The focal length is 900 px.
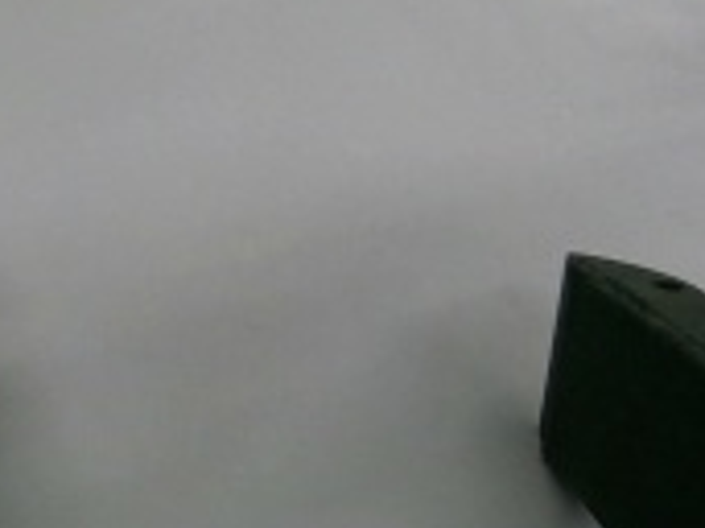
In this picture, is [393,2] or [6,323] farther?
[393,2]

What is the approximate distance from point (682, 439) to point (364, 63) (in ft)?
0.257

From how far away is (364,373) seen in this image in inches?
4.51

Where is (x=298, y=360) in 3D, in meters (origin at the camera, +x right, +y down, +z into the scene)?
(-0.007, 0.012, 0.114)

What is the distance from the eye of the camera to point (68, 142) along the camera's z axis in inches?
4.89

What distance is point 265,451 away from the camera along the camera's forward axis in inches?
4.22

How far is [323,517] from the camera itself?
10.5cm

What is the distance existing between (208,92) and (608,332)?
69mm

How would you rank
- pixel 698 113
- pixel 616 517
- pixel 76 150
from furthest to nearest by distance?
pixel 698 113
pixel 76 150
pixel 616 517

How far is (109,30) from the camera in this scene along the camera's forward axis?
0.136 meters

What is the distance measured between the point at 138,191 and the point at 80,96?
0.019 metres

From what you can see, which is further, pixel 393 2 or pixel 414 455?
pixel 393 2

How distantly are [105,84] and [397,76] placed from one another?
44 mm

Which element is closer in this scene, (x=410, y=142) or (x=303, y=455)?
(x=303, y=455)

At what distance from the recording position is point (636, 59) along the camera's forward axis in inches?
5.87

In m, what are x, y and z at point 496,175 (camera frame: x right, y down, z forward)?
(0.019, -0.013, 0.134)

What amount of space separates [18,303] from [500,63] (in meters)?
0.081

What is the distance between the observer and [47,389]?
10.6cm

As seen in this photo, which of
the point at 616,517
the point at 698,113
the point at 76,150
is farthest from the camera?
the point at 698,113

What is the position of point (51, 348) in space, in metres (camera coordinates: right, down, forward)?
(-0.038, 0.011, 0.108)

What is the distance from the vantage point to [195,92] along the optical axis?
0.434 feet

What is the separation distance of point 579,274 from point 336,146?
1.85 inches

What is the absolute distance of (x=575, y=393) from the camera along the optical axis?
0.095m
